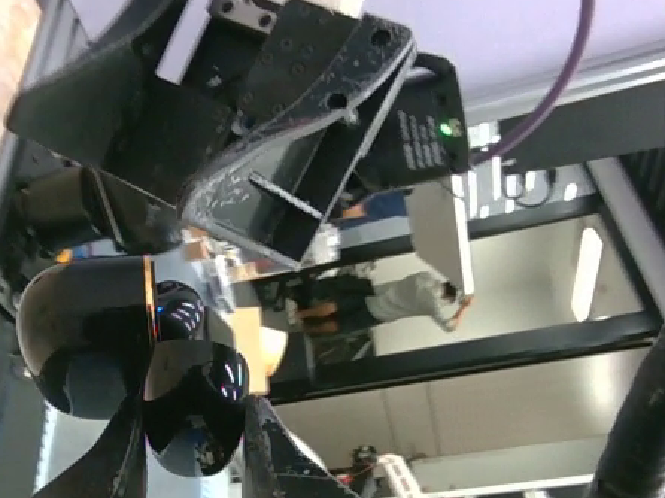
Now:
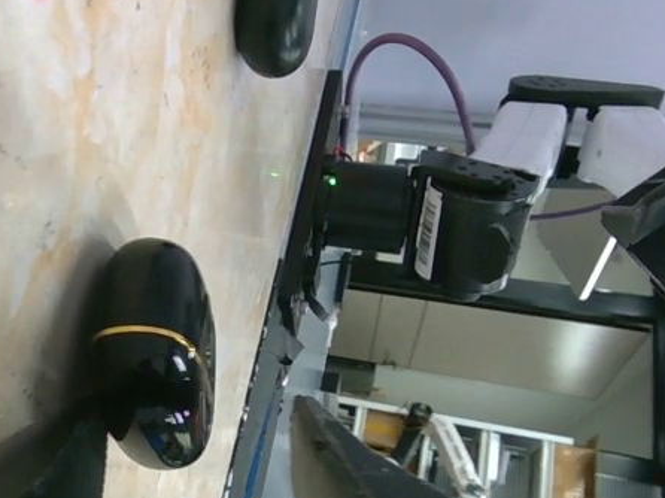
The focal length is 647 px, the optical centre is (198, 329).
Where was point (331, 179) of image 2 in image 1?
[26, 188]
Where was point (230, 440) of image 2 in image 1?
out of view
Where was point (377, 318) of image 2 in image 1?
[388, 415]
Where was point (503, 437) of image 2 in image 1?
[550, 492]
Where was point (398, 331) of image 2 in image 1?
[414, 422]
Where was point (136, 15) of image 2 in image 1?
out of view
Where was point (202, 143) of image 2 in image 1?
out of view
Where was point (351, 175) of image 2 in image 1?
[42, 180]
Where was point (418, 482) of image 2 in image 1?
on the gripper
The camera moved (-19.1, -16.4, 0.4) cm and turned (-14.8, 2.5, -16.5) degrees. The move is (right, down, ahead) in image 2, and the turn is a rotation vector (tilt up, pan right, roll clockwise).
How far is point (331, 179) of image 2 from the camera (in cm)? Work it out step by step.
In image 1: (26, 188)
Lens distortion: small
Without the rotation = (26, 188) rotated by (14.8, -2.5, 16.5) degrees = (54, -58)
Parallax in x = 54 - 331 = -277 px
Pixels from centre = 54 - 198 = -144 px
Depth = (focal length × move right - pixels from centre × move ahead) / parallax = (647 × (-19.1) - (-144) × 0.4) / (-277) = (-12357.7 - (-57.6)) / (-277) = -12300.1 / (-277) = 44.4 cm
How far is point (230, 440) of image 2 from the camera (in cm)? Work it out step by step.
In image 1: out of view, so can't triangulate
Estimated depth ≈ 34.1 cm
